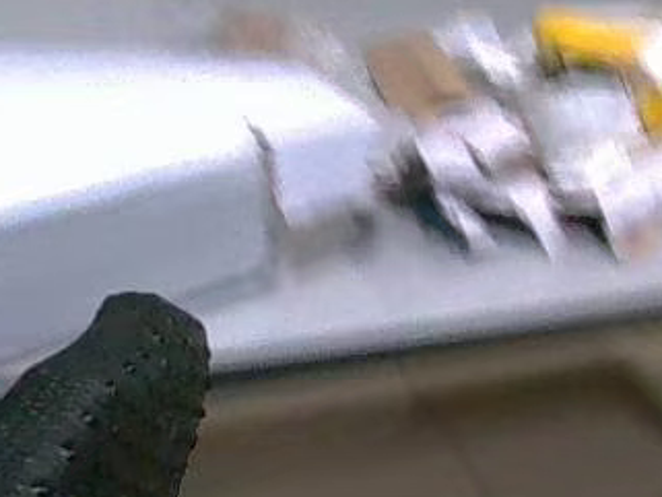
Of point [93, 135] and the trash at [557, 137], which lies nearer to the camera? Point [93, 135].
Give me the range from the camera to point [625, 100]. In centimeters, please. 45.0 cm.
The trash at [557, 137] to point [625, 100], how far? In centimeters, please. 8.1 cm.
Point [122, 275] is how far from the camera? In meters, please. 0.273 m.
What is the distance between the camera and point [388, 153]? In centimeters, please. 39.8 cm.
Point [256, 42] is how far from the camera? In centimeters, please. 43.0 cm.
